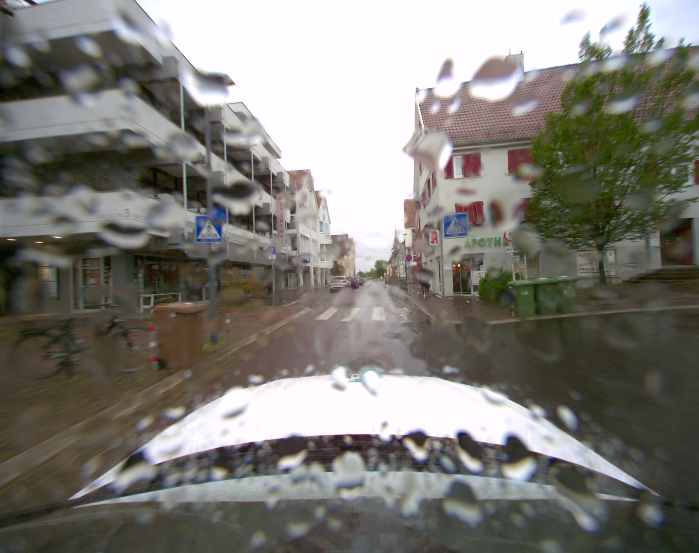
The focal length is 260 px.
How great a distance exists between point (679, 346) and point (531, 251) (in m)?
10.5

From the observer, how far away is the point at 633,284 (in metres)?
12.2

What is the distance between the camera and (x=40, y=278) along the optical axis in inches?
440

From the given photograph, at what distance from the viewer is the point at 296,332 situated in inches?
278

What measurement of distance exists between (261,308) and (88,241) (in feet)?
24.6

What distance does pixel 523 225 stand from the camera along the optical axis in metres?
13.6

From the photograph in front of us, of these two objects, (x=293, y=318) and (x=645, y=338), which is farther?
(x=293, y=318)

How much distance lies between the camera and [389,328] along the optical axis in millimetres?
7515

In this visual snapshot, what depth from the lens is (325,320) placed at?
8923 millimetres

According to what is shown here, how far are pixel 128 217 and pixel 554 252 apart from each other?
60.7ft

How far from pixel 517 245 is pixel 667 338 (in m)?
7.20

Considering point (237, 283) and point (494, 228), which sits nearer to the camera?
point (237, 283)

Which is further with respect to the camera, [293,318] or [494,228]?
[494,228]

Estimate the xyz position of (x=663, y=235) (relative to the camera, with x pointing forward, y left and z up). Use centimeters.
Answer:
(1345, -1590, 201)

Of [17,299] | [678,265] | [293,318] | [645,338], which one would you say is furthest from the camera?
[678,265]

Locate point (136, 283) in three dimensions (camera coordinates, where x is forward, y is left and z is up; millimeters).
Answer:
(11330, 9443, -357)

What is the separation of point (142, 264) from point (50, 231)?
2.85m

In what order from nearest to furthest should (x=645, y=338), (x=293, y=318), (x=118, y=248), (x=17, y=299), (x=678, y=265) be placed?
(x=645, y=338) → (x=293, y=318) → (x=118, y=248) → (x=17, y=299) → (x=678, y=265)

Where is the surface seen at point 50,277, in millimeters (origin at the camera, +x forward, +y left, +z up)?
(11152, 12946, -97)

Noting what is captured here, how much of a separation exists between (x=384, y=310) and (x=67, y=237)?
1277 centimetres

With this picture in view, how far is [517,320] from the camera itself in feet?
25.2

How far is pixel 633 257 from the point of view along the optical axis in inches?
502

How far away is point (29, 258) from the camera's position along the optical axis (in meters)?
11.3
